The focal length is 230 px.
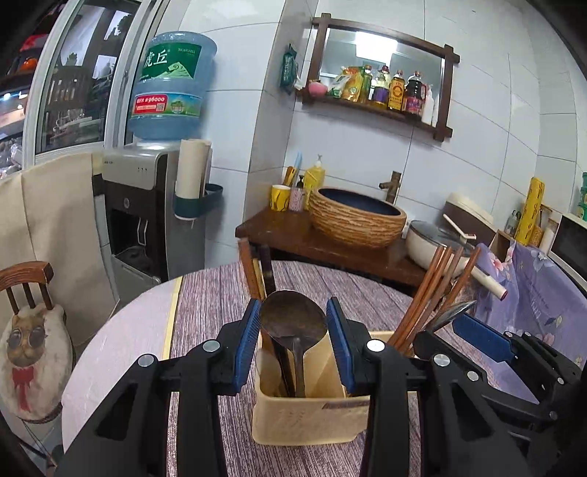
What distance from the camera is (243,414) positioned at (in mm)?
222

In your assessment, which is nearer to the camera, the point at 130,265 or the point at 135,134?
the point at 135,134

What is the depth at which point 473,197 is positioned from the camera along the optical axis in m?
0.89

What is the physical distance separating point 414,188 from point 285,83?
760mm

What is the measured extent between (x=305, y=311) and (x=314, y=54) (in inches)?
47.18

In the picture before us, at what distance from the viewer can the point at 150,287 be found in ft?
2.18

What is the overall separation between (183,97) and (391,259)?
0.86m

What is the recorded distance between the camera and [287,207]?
1.02 meters

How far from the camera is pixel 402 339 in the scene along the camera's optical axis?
18.5cm

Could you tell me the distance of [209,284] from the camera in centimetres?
44.3

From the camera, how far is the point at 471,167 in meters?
0.84

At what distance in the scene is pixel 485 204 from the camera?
882 mm

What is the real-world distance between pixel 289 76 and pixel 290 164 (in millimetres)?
469

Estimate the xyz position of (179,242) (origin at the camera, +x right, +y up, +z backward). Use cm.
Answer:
(-39.4, 1.2, -70.3)

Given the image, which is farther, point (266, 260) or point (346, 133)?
point (346, 133)

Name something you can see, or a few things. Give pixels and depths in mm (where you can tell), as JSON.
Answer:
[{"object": "water dispenser", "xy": [154, 206]}, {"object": "dark wood counter", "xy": [301, 235], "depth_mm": 788}, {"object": "metal spoon", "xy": [294, 323], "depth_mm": 118}, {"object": "cream plastic utensil holder", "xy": [308, 415], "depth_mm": 138}, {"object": "wooden chair", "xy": [29, 286]}, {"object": "woven basin", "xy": [356, 217], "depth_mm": 675}]

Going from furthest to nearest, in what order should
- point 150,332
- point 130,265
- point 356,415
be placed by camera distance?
1. point 130,265
2. point 150,332
3. point 356,415

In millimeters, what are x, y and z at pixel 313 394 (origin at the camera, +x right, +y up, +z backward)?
(22, -165, -212)
